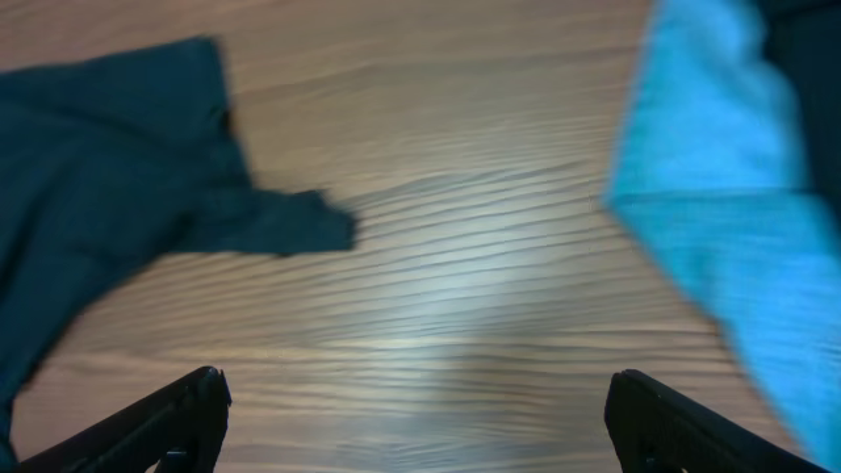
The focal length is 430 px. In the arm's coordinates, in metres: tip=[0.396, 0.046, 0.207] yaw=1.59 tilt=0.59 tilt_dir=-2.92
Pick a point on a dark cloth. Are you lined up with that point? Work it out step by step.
Dark cloth: at (807, 37)
Where the gripper would land: (458, 328)
Error right in the picture ~ 0.228 m
Error up in the picture ~ 0.191 m
Picture right, in the arm's axes = (cos(yaw), sin(yaw)) = (cos(1.59), sin(1.59)) = (-0.019, 1.000)
Picture up, in the arm's axes = (-sin(yaw), cos(yaw)) = (-1.000, -0.019)
Move = error right * picture right + error up * picture up = 0.228 * (-0.019, 1.000) + 0.191 * (-1.000, -0.019) = (-0.195, 0.224) m
New position = tip + move = (0.396, 0.046) + (-0.195, 0.224) = (0.201, 0.270) m
Distance to move = sqrt((-0.195)**2 + 0.224**2) = 0.297 m
Lined up (within 0.02 m)? 0.297 >= 0.02, so no
